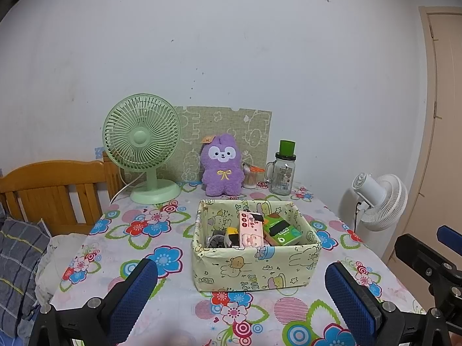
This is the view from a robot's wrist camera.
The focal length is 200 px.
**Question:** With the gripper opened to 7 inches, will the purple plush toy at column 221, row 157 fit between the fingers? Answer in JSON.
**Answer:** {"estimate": true}

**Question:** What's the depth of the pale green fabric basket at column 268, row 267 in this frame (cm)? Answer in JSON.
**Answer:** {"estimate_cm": 29.0}

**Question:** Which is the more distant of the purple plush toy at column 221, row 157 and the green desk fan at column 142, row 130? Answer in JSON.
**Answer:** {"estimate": "purple plush toy"}

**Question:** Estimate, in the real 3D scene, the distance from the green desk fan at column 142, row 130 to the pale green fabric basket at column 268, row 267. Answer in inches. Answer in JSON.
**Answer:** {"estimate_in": 16.6}

